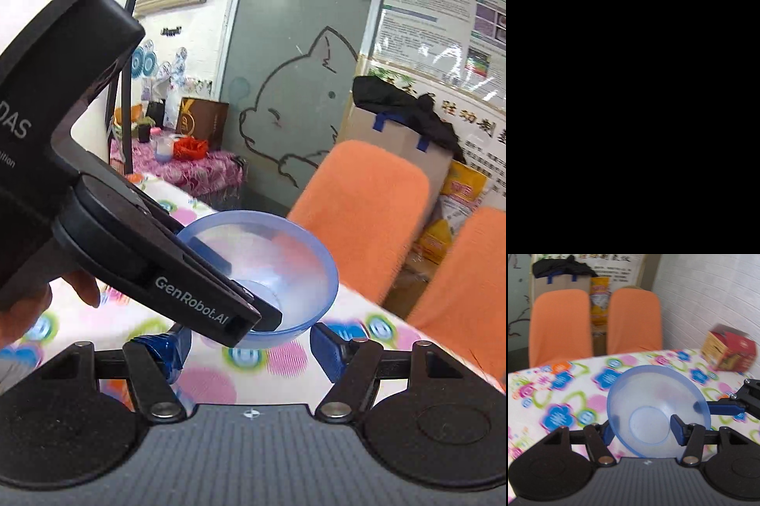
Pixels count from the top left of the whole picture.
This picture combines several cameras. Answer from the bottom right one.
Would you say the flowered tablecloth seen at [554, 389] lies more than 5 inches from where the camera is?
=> Yep.
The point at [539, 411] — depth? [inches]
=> Roughly 10.2 inches.
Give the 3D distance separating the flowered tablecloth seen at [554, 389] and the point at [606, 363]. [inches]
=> Roughly 6.6 inches.
